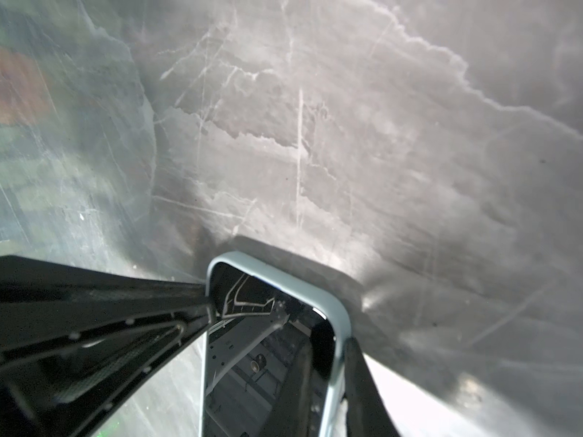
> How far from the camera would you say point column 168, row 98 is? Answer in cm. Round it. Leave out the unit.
14
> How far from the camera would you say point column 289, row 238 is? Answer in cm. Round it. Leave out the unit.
11
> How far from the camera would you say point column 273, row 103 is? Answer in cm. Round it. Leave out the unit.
10
